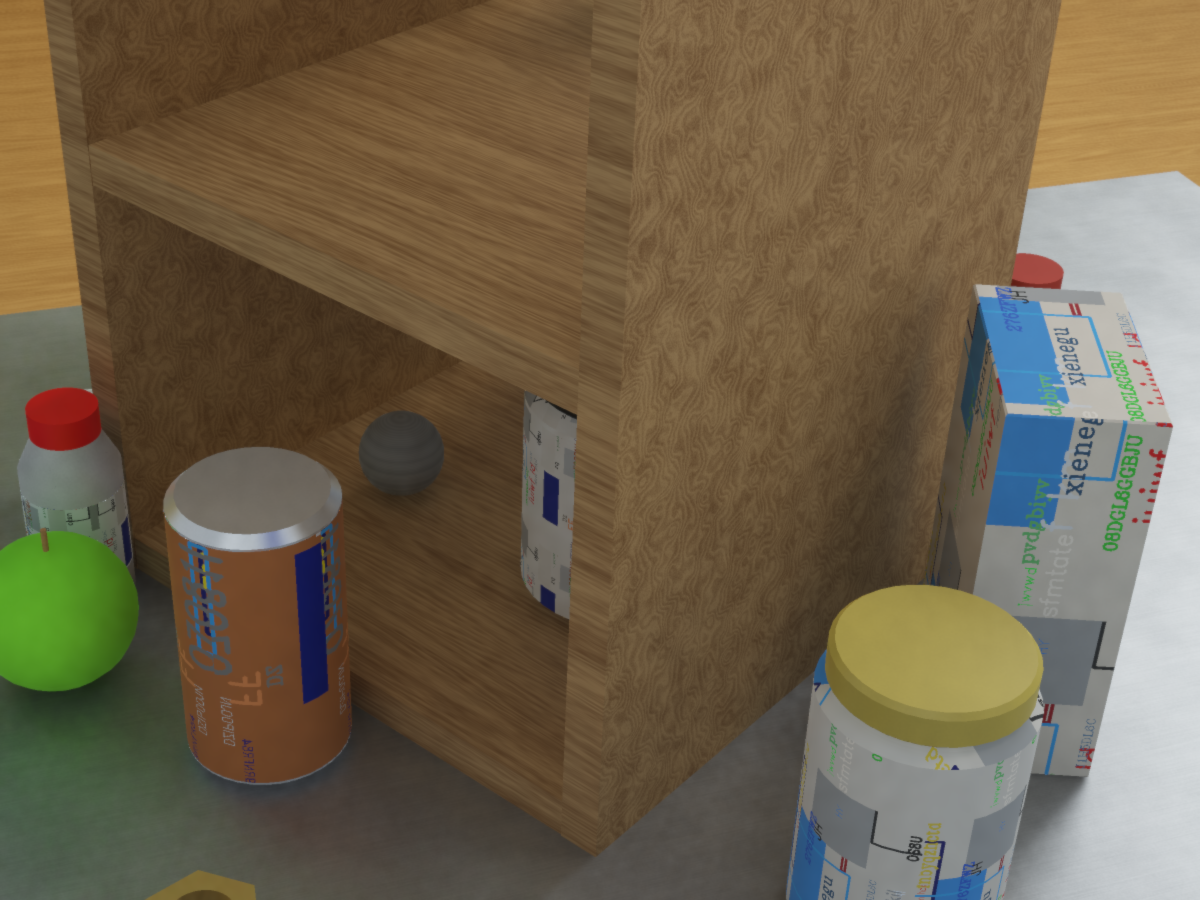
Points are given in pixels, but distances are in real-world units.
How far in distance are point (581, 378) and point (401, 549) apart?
259 millimetres

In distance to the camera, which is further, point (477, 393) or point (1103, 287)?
point (1103, 287)

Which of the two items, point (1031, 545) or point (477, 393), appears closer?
point (1031, 545)

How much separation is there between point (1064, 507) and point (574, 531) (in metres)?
0.187

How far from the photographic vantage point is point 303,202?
71.4 cm

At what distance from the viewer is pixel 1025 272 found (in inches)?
33.67

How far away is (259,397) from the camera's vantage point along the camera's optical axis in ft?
2.900

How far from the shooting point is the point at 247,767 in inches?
29.05

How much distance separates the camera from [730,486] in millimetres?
694

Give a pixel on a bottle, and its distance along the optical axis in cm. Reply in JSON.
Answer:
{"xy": [73, 472], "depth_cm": 79.8}

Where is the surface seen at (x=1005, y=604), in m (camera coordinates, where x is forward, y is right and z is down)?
(0.725, 0.155, 0.059)

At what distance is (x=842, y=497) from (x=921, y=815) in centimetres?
18.2

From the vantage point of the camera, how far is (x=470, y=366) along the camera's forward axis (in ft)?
3.256

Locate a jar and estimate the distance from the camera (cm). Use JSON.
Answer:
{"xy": [916, 750], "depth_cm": 61.4}

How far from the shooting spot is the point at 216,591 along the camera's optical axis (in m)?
0.693

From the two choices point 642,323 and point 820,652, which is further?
point 820,652

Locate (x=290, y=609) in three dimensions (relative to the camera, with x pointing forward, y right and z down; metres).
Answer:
(0.701, -0.115, 0.059)

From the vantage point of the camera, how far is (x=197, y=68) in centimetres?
77.9

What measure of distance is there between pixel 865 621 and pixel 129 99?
1.183 feet
